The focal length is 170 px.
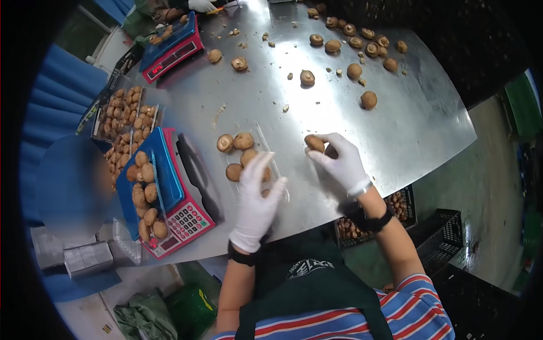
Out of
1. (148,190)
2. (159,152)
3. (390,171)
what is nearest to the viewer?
(148,190)

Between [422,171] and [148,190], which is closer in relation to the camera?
[148,190]

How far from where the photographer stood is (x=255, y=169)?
285 mm

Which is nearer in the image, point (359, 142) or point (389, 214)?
point (389, 214)

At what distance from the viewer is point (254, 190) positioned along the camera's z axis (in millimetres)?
269

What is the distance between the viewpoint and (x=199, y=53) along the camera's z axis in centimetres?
50.7

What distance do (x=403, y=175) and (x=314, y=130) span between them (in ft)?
0.888

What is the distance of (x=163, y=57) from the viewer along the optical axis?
17.58 inches

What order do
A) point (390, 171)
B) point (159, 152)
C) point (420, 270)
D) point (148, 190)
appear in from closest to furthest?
point (420, 270), point (148, 190), point (159, 152), point (390, 171)

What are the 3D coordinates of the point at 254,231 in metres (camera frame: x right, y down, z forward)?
(-0.047, 0.092, 0.261)

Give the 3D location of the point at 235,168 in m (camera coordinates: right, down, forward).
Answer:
(-0.112, -0.010, 0.393)

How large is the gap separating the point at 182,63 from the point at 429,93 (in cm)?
94.5

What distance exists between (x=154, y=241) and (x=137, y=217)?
10.6 cm

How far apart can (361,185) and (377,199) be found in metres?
0.048

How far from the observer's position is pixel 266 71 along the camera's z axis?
458 mm

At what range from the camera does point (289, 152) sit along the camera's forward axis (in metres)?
0.426

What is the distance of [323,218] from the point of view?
40.3cm

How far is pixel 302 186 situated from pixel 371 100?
0.952ft

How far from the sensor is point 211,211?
0.428m

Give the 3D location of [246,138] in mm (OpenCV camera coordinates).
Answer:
(-92, -83, 413)

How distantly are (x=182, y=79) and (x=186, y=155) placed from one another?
33.4 centimetres

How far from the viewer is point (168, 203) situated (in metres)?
0.341
